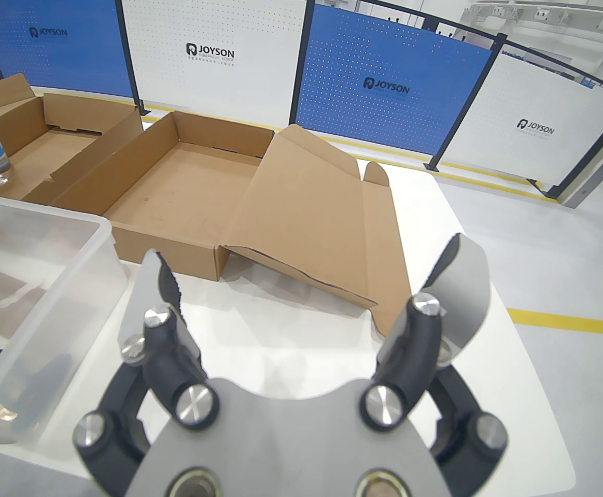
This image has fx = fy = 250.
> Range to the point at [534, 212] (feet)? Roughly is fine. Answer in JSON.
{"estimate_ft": 7}
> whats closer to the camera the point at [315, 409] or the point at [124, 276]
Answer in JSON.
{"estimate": "point at [315, 409]"}
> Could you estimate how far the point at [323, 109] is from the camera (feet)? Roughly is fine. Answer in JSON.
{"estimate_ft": 7}
